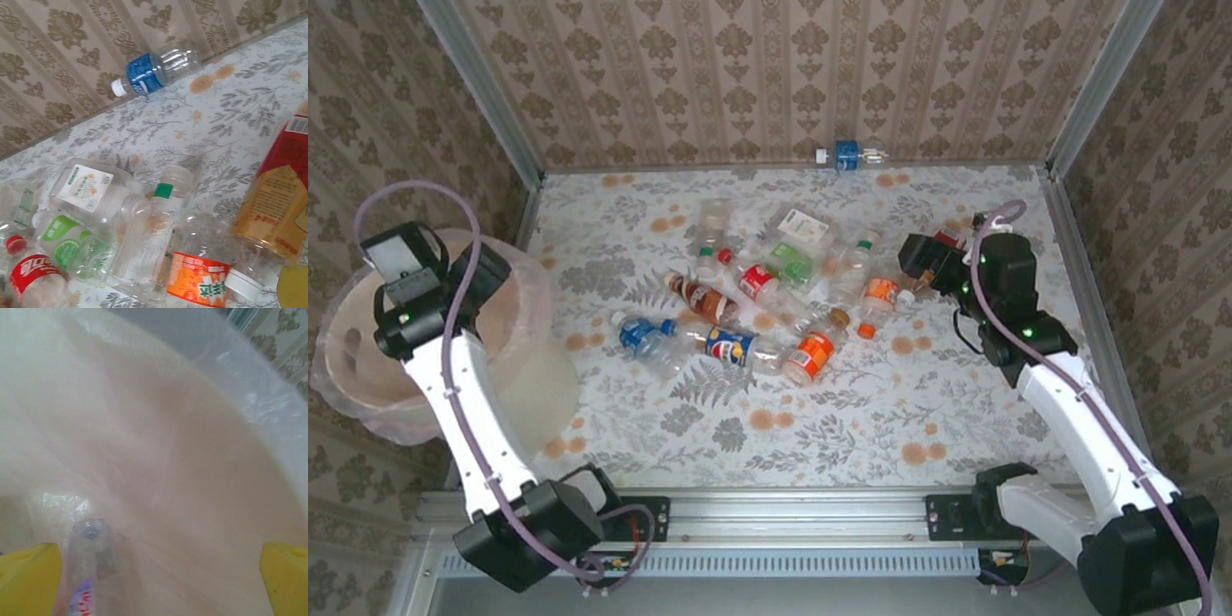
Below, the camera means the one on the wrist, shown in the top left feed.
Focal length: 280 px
How far do the fingertips need to slide left or right to match up with the blue-labelled bottle near (154, 69)? In millimetres, please. Use signs: + is right.
35
Tell me the sideways distance I'd have to cover to line up with the green-capped bottle near (151, 230). In millimetres, please. Positive means right.
20
What move in the plane at right angles to the fingers makes the tool tip face the orange-labelled bottle near (204, 285) head-on? In millimetres, please. Positive means right and down.
[65, 132]
What is the lateral distance, with direction, from the gripper tips to the white-labelled bottle near (90, 188)? In millimetres, please. Positive means right.
-62
Is the red-labelled bottle near (37, 278) located at the right of the gripper, in this picture?
nope
Before grasping the green-labelled bottle near (70, 249), does the gripper need to go left?
yep
how far forward along the tool axis is the orange-labelled bottle near (204, 285) relative to the finger tips
In millimetres, please.
121
